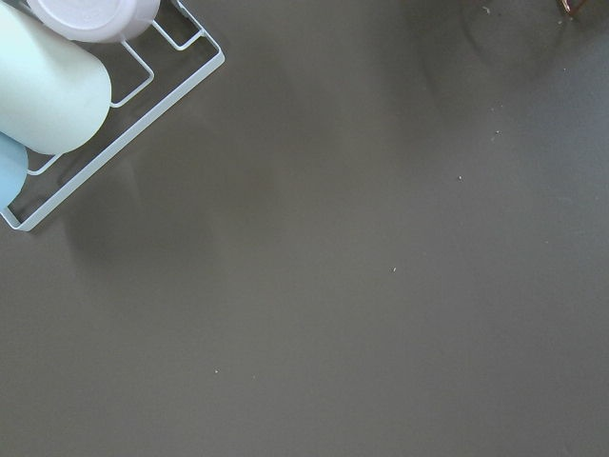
The distance between the lens and point (125, 160) is 38 centimetres.
Point (524, 120) and point (485, 360) sit about 19 centimetres from each other.
Measured point to point, point (329, 331) and point (517, 195) are 18 centimetres apart.
The camera's distance to point (517, 195) comes out to 35 centimetres.
From where the picture was taken, point (524, 120) is about 36 centimetres away.
Between point (205, 137) and point (125, 160), the distance is 7 centimetres.
